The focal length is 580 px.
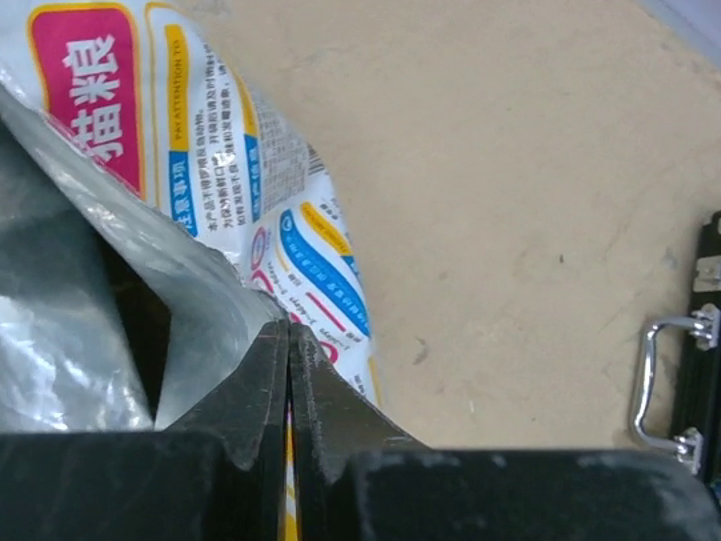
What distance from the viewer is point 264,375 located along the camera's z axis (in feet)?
0.338

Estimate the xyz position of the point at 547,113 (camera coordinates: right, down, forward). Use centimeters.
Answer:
(14.9, -12.7, 48.7)

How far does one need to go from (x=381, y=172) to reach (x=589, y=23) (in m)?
0.235

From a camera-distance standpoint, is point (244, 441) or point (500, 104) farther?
point (500, 104)

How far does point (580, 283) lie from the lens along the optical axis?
1.571 ft

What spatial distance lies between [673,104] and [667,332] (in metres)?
0.197

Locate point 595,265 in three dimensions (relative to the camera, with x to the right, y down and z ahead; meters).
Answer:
(0.185, -0.004, 0.485)

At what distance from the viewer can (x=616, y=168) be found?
1.644ft

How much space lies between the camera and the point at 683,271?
0.509 m

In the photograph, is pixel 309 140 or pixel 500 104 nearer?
pixel 309 140

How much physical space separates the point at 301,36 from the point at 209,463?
440mm

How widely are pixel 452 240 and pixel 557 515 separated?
1.385 ft

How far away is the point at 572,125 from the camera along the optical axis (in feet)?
1.618

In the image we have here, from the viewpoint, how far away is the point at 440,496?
3.2 cm

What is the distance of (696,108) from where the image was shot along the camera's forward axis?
53.3cm

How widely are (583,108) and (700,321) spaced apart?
0.625 ft

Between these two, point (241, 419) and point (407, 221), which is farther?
point (407, 221)

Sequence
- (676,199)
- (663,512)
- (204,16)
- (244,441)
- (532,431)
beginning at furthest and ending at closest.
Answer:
(676,199) > (532,431) > (204,16) > (244,441) > (663,512)

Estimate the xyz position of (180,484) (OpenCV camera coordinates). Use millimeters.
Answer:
(-10, 12, 31)

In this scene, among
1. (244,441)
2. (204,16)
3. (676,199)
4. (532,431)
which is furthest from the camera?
(676,199)

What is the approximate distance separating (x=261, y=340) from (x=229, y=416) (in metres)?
0.042

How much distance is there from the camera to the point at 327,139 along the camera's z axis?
427mm

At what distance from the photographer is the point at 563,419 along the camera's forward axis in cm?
46.1
